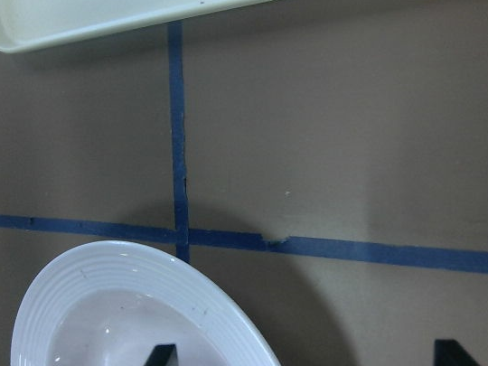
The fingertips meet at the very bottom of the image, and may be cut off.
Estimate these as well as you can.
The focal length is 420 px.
How far must I push the gripper forward so the fingertips line up with the plate at pixel (251, 353)?
3.8 cm

Which direction, left or right, aligns the end effector with the plate at pixel (251, 353)?
left

